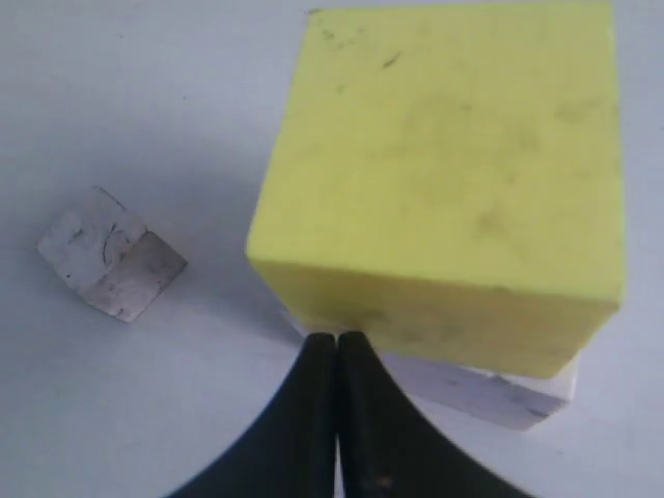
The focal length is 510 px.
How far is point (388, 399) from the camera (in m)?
0.086
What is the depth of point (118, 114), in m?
0.310
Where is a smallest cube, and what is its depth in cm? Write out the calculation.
Position in the image: (100, 248)
Endpoints: (62, 215), (154, 298)
Apparent size = √((154 - 62)² + (298 - 215)²) = 124 px
Physical size ≈ 5.6 cm
Depth = focal length · physical size / apparent size = 510 · 5.6 / 124 = 23.0 cm
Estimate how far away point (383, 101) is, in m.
0.098
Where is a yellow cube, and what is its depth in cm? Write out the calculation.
Position in the image: (439, 213)
Endpoints: (263, 189), (621, 189)
Apparent size = 621 - 263 = 358 px
Physical size ≈ 6.0 cm
Depth = focal length · physical size / apparent size = 510 · 6.0 / 358 = 8.5 cm
